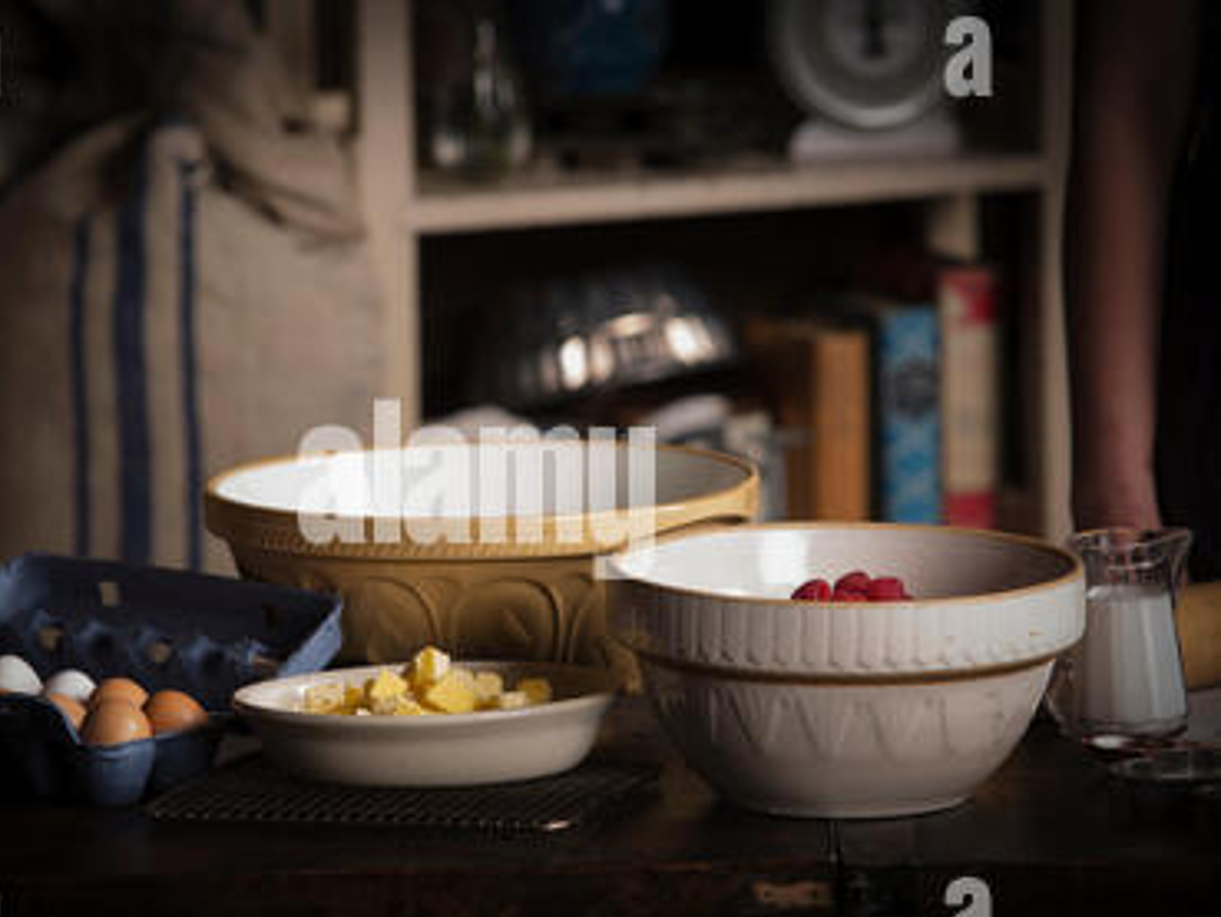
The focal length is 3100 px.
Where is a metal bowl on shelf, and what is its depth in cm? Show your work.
Location: (597, 339)
Opposite edges: (471, 362), (719, 316)
Apparent span = sqrt((719 - 471)^2 + (362 - 316)^2) = 252 px
Physical span: about 23.3 cm
Depth = focal length * physical span / apparent span = 3100 * 23.3 / 252 = 286.6 cm
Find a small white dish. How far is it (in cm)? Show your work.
Location: (431, 733)
Opposite edges: (259, 736), (597, 726)
Apparent span = sqrt((597 - 259)^2 + (736 - 726)^2) = 338 px
Physical span: about 16.5 cm
Depth = focal length * physical span / apparent span = 3100 * 16.5 / 338 = 151.3 cm
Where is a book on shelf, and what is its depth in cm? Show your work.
Location: (971, 392)
Opposite edges: (967, 266), (971, 524)
Apparent span = sqrt((971 - 967)^2 + (524 - 266)^2) = 258 px
Physical span: about 24.8 cm
Depth = focal length * physical span / apparent span = 3100 * 24.8 / 258 = 298.0 cm
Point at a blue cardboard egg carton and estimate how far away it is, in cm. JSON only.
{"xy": [54, 640], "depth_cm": 168.6}
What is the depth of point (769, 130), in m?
2.917
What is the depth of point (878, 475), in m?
2.955
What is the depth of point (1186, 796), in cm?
150.9
